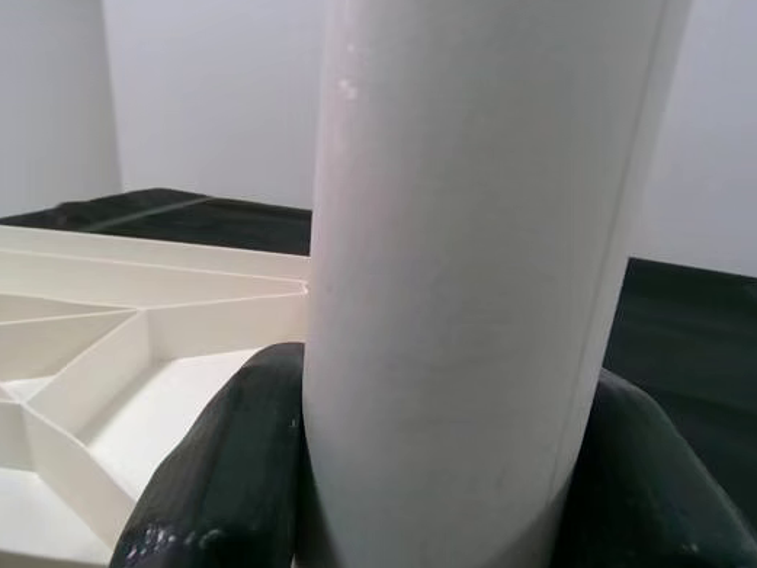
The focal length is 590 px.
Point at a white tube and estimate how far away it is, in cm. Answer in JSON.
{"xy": [493, 99], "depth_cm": 5.2}
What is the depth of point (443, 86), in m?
0.053
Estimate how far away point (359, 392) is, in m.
0.061
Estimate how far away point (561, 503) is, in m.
0.069
